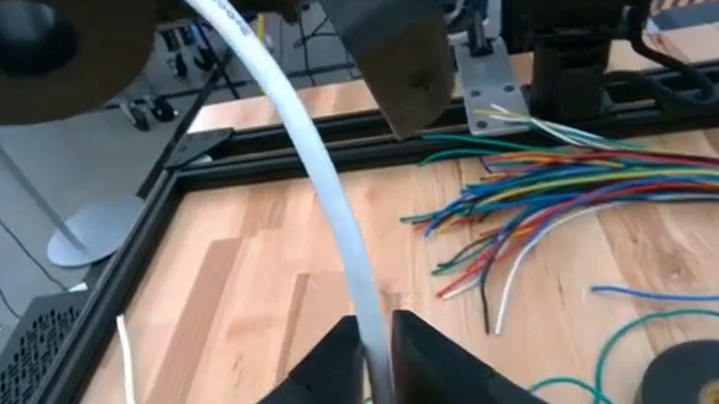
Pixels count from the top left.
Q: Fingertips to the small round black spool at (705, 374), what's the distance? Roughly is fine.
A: about 0.21 m
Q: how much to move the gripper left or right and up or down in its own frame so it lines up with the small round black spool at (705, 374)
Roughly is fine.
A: 0.17 m right, then 0.08 m down
